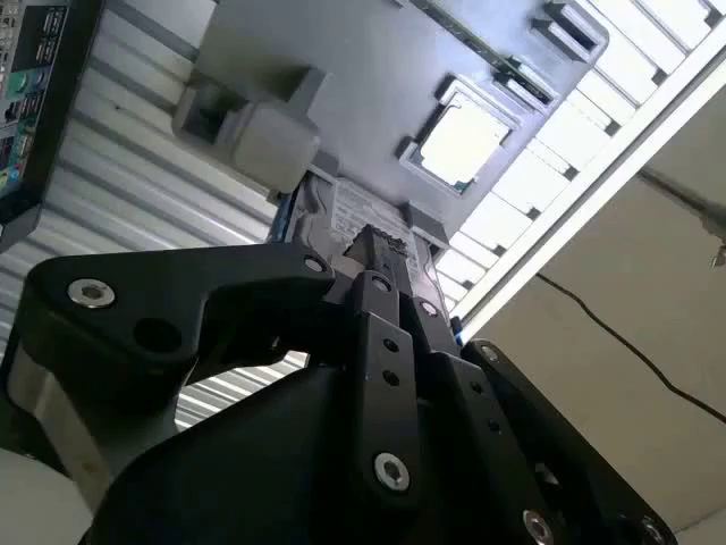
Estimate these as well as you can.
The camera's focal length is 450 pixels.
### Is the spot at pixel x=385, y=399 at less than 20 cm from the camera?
yes

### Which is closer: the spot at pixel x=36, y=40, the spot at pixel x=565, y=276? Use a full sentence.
From the camera's viewpoint, the closer of the spot at pixel x=36, y=40 and the spot at pixel x=565, y=276 is the spot at pixel x=36, y=40.

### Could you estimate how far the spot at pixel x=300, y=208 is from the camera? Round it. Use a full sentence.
The image puts the spot at pixel x=300, y=208 at a depth of 24 cm.

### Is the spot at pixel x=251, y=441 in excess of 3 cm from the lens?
yes

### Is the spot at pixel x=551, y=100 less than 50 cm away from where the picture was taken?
yes

